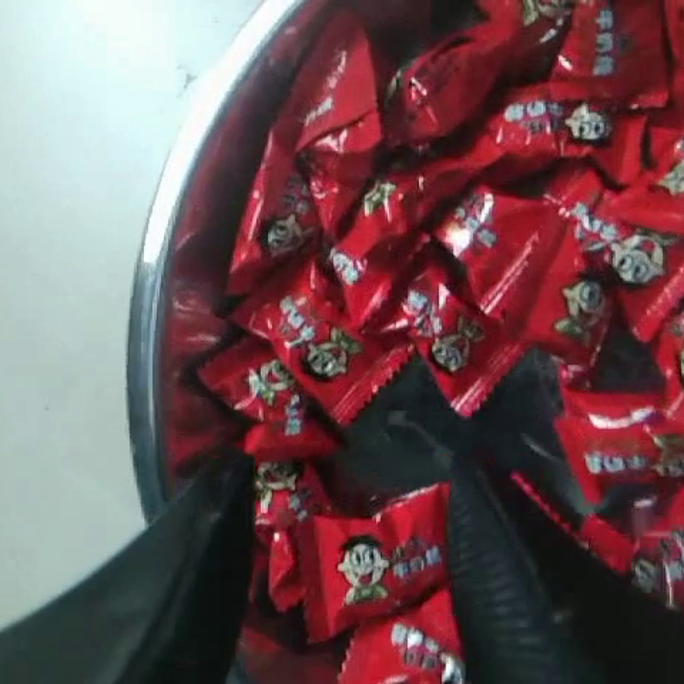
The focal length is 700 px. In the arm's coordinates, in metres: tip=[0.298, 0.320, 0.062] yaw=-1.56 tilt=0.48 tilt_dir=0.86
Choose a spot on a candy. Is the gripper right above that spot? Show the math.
Candy: at (372, 566)
Spot straight below the gripper: (443, 423)
Error right in the image ≈ -0.012 m
Error up in the image ≈ -0.033 m
Image right, in the arm's axes = (cos(yaw), sin(yaw)) = (cos(-1.56), sin(-1.56)) = (0.011, -1.000)
Image up, in the arm's axes = (-sin(yaw), cos(yaw)) = (1.000, 0.011)
Move = error right · image right + error up · image up = -0.012 · (0.011, -1.000) + (-0.033) · (1.000, 0.011) = (-0.033, 0.012) m
Goal = tip + move = (0.298, 0.320) + (-0.033, 0.012) = (0.265, 0.332) m
Distance to move = √((-0.033)² + 0.012²) = 0.035 m
Lined up (within 0.02 m)? 0.035 ≥ 0.02, so no
